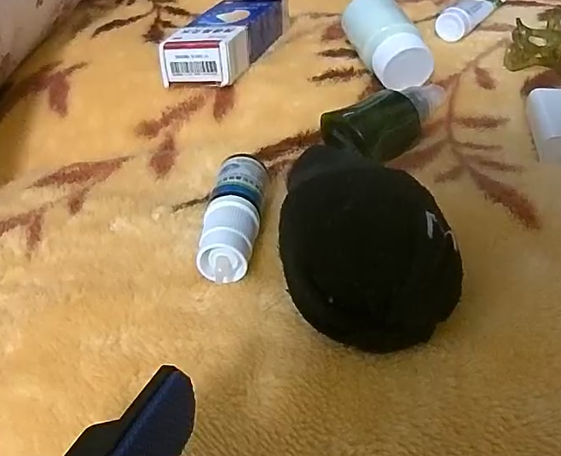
What's the distance from my viewpoint to the dark green bottle near (x=377, y=121), in centimeters?
Answer:
25.5 centimetres
Which is the more faraway one, the blue-and-white box near (x=223, y=40) or the spot at pixel (x=249, y=412)?
Answer:
The blue-and-white box near (x=223, y=40)
Would you say the small white spray bottle near (x=232, y=232) is behind the yellow floral blanket near (x=394, y=445), depth-wise, from the camera's view?
Answer:
Yes
Tell me the distance from the viewpoint to the black rolled sock near (x=373, y=257). Give it in centimeters.
Answer:
14.9 centimetres
So which is further, the spot at pixel (x=225, y=66) or the spot at pixel (x=26, y=199)?
Answer:
The spot at pixel (x=225, y=66)
